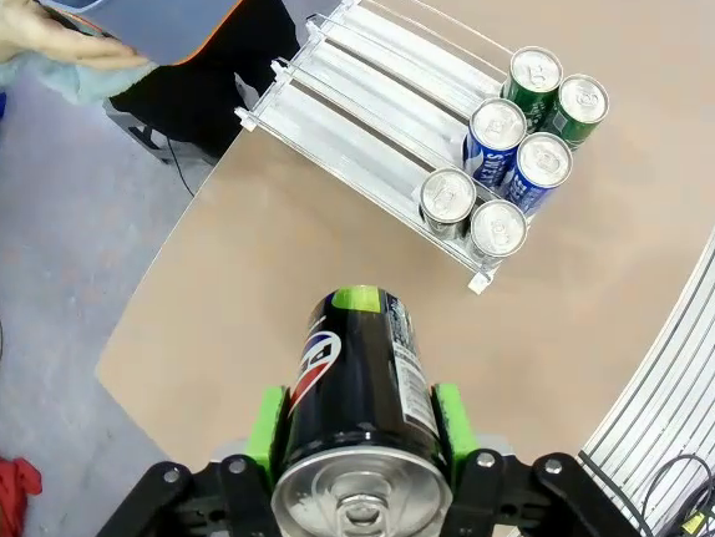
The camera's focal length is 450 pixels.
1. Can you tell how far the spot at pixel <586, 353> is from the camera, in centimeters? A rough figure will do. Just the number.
48
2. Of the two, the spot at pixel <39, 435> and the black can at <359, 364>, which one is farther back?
spot at pixel <39, 435>
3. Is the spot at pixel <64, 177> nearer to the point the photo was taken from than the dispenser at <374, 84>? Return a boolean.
false
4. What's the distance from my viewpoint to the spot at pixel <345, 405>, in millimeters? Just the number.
120
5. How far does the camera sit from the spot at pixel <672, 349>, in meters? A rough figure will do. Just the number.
0.57
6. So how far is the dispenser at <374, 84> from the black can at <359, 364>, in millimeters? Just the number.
486
